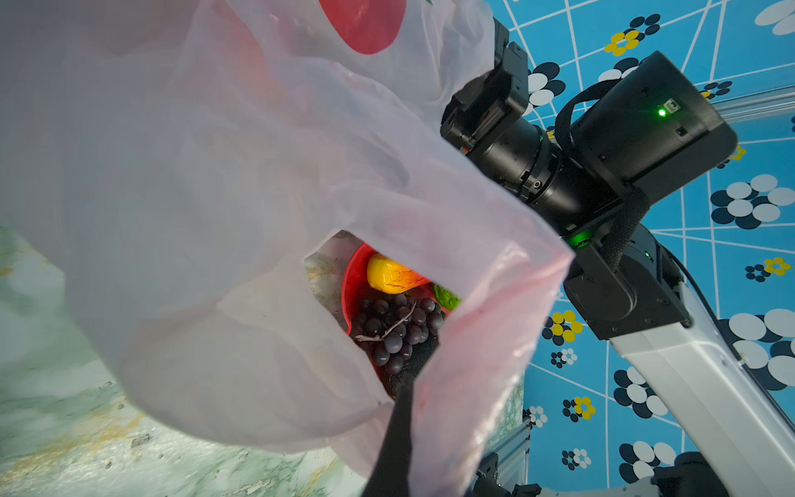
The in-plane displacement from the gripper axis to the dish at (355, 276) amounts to 5.6 centimetres left and 7.7 centimetres down.
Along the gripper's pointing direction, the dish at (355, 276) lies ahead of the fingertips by 17.4 centimetres.
